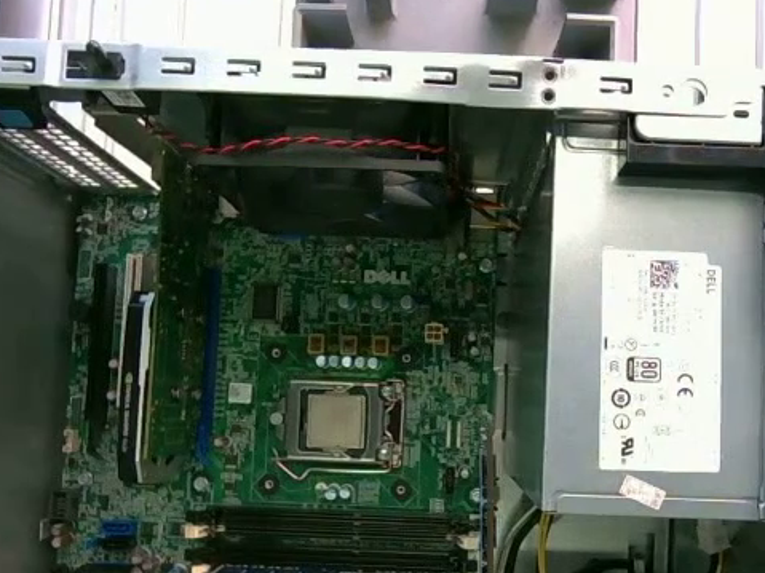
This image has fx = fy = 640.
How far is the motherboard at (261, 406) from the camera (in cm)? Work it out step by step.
Actual size ≈ 24.1 cm
Opposite edges: (71, 387), (490, 429)
Size in pixels = √((490 - 71)² + (429 - 387)²) = 421 px
Depth = focal length · actual size / size in pixels = 640 · 24.1 / 421 = 36.6 cm
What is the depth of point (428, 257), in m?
0.37
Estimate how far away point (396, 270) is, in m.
0.36
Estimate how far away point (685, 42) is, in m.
0.39
